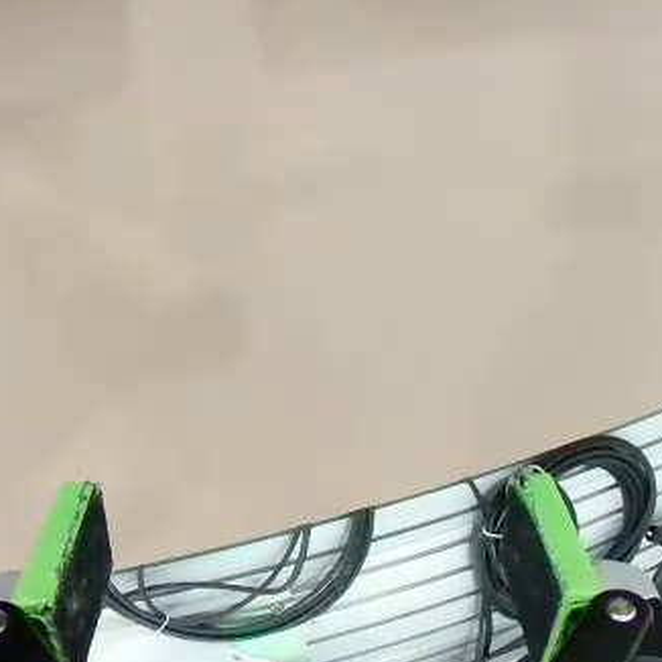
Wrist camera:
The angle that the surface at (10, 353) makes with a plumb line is 90°.
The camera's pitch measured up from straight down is 21°.
